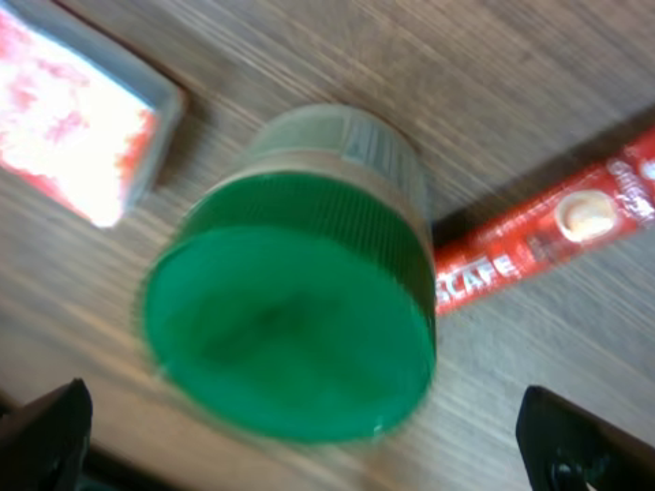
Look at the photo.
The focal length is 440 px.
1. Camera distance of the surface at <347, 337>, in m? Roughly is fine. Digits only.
0.09
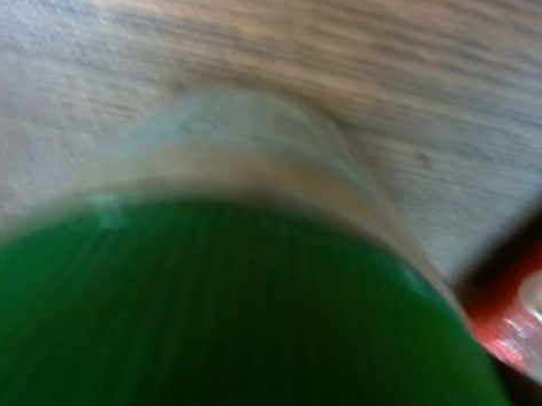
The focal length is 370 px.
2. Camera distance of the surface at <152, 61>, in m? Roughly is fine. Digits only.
0.09
